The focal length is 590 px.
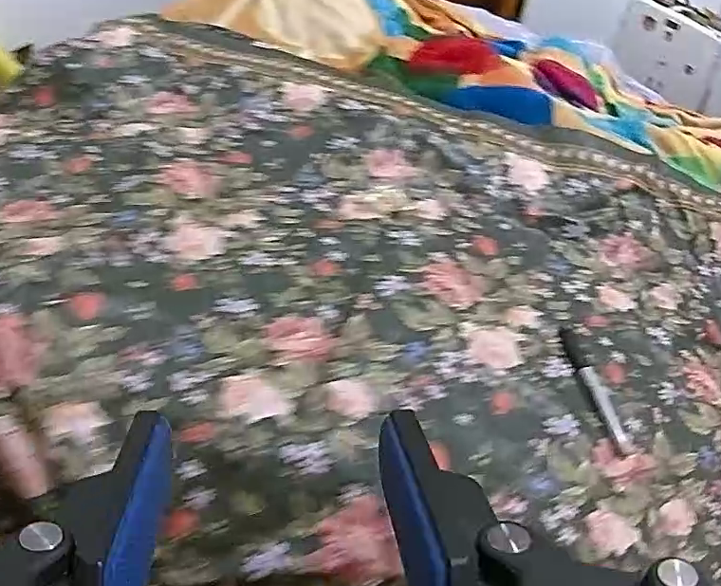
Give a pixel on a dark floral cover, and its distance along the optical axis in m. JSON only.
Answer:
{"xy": [280, 259], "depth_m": 0.492}

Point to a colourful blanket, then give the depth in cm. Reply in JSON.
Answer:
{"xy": [513, 67], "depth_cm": 76.0}

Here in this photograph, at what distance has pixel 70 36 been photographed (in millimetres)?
1284

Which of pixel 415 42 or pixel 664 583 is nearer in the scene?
pixel 664 583

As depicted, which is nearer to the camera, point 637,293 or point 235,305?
point 235,305

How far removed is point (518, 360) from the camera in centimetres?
45.6

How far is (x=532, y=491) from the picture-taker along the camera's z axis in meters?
0.37

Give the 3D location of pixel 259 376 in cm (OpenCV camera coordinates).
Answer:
(-6.8, 5.8, 39.3)

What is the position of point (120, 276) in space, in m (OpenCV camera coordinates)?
(-0.185, -0.013, 0.423)

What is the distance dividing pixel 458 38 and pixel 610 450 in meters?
0.67

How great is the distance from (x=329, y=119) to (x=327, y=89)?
0.05 metres

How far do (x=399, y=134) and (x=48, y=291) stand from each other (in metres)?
0.40

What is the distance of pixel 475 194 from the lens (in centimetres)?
60.5

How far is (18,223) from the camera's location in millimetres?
425

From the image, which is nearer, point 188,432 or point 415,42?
point 188,432

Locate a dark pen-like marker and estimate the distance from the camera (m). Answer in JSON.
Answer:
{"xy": [595, 392], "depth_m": 0.448}

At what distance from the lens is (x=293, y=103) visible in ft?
2.10

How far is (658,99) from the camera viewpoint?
3.839 ft

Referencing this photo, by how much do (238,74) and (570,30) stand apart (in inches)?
70.80

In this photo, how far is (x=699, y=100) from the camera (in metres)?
1.63
